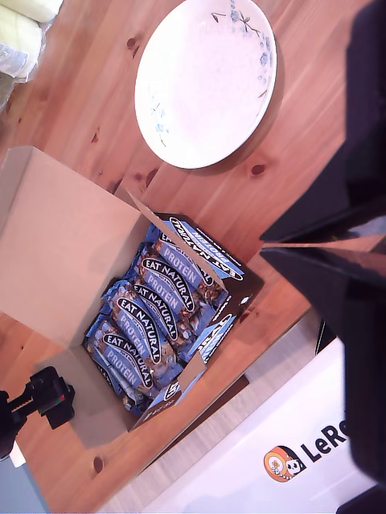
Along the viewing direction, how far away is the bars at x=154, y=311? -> 43.7 centimeters
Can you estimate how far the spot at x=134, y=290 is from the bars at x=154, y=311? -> 4.2 centimeters
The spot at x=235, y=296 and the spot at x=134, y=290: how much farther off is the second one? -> 10.3 centimeters
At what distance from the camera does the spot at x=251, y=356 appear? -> 43.8 centimeters
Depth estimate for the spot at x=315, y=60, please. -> 37.9 centimeters
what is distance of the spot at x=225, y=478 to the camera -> 44.7 centimeters
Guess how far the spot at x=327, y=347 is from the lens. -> 37.6 centimeters
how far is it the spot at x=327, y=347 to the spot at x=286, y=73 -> 29.6 centimeters
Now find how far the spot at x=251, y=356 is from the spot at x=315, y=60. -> 33.5 centimeters
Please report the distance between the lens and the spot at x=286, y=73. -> 39.7 centimeters
